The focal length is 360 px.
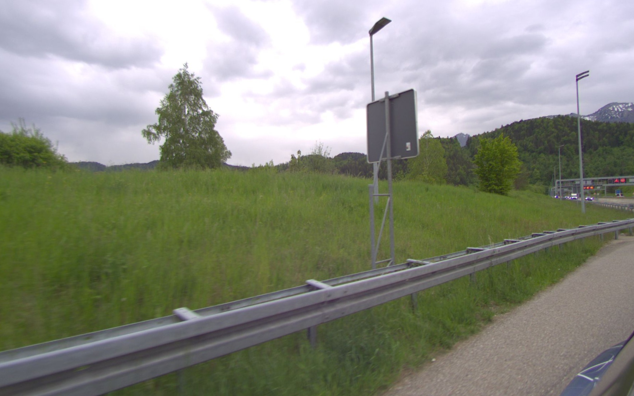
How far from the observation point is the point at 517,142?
3518 cm

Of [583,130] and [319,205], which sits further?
[583,130]

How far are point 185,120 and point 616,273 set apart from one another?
31574mm

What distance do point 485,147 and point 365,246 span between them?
33144 millimetres

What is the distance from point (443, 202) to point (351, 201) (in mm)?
8202

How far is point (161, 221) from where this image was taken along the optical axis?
16.8ft

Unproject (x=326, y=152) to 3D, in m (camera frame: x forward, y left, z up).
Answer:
(29.07, -0.76, 3.55)

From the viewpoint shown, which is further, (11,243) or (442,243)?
(442,243)

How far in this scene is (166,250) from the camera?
4248mm

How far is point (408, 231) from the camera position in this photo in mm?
9179

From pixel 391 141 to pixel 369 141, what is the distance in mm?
565

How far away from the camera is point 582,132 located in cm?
2759

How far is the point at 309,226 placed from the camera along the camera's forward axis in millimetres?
7908

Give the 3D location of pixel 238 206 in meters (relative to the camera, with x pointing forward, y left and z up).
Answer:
(8.52, 1.90, -0.20)

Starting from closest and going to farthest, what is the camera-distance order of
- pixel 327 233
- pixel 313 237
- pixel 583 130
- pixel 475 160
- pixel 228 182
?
pixel 313 237 < pixel 327 233 < pixel 228 182 < pixel 583 130 < pixel 475 160

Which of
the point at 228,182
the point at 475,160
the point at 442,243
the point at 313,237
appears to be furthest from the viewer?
the point at 475,160

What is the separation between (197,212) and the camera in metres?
6.79

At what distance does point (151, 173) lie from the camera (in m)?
13.9

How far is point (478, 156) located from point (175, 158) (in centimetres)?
2868

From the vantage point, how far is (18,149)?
529 inches

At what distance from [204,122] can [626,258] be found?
29.7m

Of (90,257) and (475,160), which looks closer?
(90,257)

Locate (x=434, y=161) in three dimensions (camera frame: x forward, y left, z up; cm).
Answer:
(4598, -1486, 453)
